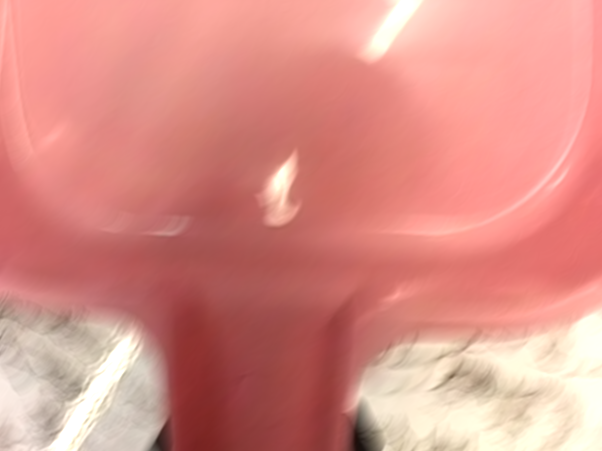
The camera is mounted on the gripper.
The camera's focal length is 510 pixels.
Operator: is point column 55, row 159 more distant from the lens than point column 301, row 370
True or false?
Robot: True
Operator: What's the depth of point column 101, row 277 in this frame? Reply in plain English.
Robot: The camera is 7.4 centimeters from point column 101, row 277.
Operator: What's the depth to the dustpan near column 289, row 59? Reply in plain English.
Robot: Approximately 9.6 centimeters.
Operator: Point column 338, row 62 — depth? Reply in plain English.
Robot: Somewhere near 9.6 centimeters.
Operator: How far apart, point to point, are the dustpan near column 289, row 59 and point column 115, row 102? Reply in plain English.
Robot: ~3.6 centimeters
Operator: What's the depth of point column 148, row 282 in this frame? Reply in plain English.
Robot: It's about 7.2 centimeters away.
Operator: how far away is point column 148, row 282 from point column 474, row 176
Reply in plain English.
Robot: Somewhere around 6.5 centimeters.
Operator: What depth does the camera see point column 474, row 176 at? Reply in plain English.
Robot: I'd estimate 9.8 centimeters.
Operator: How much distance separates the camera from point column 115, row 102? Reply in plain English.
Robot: About 9.5 centimeters from the camera.
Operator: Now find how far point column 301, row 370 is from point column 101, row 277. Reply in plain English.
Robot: Roughly 3.4 centimeters.
